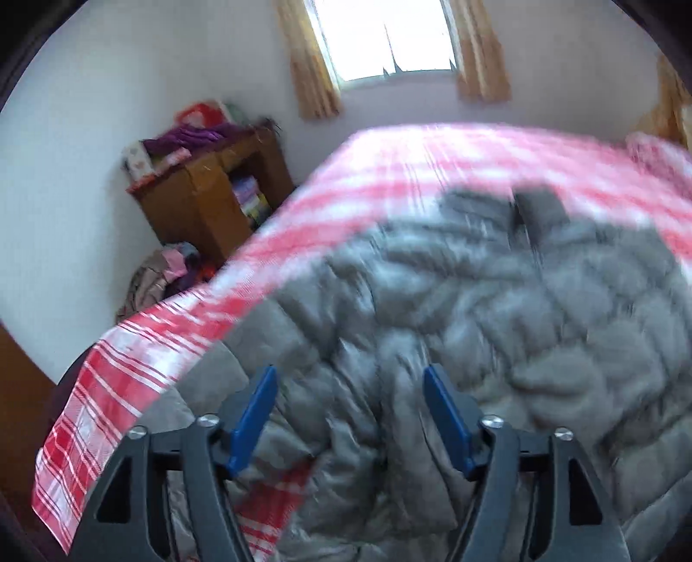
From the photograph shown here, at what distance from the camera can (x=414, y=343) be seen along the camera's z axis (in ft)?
0.680

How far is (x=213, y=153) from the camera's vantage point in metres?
1.290

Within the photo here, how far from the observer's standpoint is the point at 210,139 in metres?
1.255

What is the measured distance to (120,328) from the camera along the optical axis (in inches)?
13.54

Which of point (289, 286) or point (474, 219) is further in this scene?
point (474, 219)

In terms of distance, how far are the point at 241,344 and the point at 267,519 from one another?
6.30 inches

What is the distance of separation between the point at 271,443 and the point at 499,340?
193mm

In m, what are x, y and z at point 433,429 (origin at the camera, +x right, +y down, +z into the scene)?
(0.057, 0.089, 0.159)

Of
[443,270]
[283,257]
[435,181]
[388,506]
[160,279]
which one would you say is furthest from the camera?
[160,279]

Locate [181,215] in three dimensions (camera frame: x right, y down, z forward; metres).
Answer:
(-1.011, -0.494, 1.321)

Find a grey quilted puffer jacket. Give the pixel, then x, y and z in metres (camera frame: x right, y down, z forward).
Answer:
[498, 311], at (0.135, 0.013, 0.216)

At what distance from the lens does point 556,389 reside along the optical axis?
14.4cm

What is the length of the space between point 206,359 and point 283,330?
3.71 inches

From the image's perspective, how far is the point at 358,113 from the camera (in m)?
1.749

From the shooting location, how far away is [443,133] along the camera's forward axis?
933 millimetres

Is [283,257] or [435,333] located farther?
[283,257]

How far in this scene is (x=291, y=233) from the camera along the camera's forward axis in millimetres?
460

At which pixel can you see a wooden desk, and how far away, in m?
(207,199), 1.309 m

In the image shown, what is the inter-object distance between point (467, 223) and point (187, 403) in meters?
0.369
